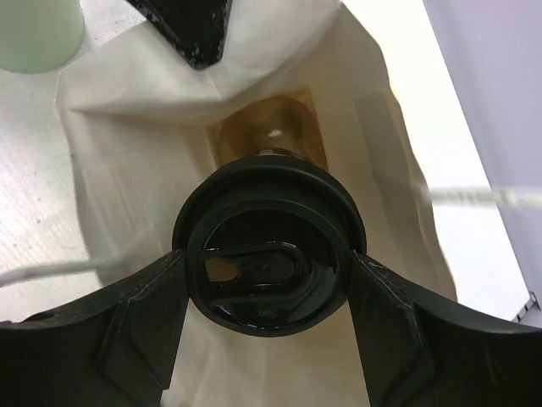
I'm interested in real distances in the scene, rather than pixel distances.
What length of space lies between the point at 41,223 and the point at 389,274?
0.33m

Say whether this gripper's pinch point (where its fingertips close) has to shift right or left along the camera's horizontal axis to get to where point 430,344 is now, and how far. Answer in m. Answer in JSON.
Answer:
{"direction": "right", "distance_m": 0.038}

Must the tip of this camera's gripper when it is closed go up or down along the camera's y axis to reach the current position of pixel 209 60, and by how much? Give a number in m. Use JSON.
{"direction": "up", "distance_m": 0.073}

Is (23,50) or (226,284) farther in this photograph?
(23,50)

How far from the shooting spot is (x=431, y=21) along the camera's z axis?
1.723 ft

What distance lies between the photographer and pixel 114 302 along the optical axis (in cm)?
8.5

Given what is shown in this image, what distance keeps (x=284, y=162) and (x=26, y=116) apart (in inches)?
11.55

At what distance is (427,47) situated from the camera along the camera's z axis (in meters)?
0.52

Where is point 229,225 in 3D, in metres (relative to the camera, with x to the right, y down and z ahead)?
(-0.016, 0.009, 0.134)

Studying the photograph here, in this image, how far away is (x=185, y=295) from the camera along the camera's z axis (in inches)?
5.54

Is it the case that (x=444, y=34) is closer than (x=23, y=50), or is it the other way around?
(x=23, y=50)

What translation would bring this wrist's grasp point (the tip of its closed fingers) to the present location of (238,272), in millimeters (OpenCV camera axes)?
(-10, 11, -7)

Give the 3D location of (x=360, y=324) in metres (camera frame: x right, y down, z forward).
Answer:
(0.035, 0.047, 0.127)

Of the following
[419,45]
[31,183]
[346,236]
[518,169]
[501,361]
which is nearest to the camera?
[501,361]

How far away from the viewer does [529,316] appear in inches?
25.95

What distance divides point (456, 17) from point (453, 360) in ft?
1.98

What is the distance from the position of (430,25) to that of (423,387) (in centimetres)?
59.2

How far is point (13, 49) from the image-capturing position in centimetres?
26.4

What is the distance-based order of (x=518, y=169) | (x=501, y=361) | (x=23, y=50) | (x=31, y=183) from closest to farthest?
(x=501, y=361) < (x=23, y=50) < (x=31, y=183) < (x=518, y=169)

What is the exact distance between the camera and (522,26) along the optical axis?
44.8cm

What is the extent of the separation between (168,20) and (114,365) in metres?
0.10

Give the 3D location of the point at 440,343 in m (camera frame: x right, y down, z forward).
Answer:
(0.035, 0.028, 0.067)

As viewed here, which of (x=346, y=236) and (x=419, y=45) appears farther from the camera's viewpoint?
(x=419, y=45)

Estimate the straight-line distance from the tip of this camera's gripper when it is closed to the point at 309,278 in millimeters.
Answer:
26

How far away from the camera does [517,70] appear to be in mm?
480

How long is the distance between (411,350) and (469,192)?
1.886 ft

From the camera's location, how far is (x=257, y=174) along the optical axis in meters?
0.14
